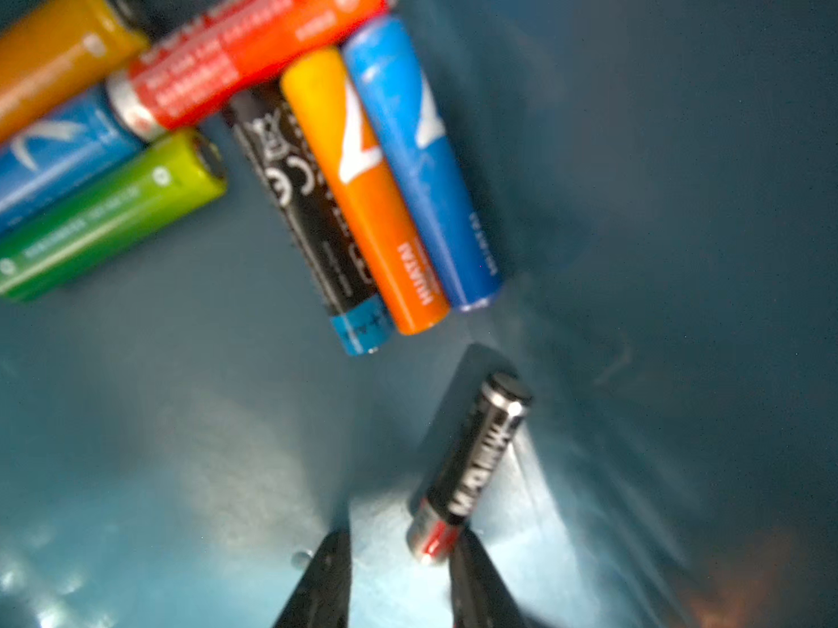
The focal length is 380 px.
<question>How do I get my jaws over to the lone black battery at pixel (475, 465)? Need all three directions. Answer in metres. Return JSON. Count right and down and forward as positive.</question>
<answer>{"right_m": 0.015, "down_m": -0.029, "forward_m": -0.002}</answer>
